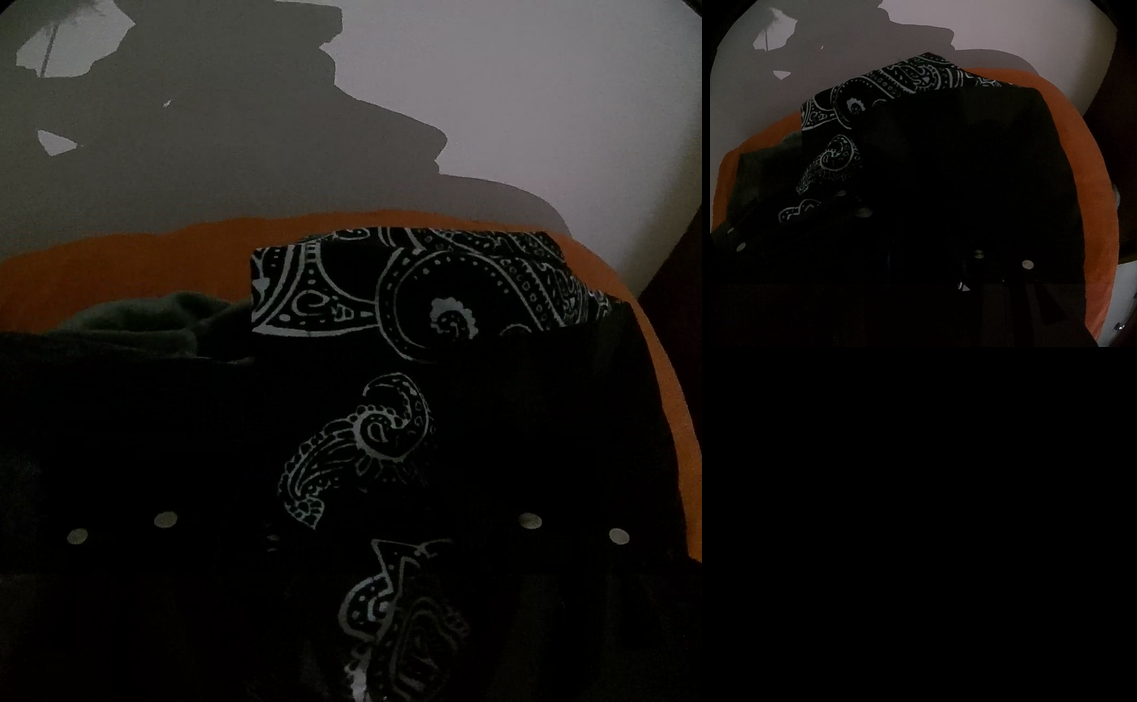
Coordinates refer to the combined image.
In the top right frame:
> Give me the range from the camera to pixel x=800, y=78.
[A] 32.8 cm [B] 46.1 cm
A
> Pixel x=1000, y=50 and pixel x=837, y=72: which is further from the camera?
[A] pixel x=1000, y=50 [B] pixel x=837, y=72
B
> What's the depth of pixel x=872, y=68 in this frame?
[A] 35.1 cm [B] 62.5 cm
A
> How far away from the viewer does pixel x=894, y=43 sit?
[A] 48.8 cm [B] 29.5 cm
B
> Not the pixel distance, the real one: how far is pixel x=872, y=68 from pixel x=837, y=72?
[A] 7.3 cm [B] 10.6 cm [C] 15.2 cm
B
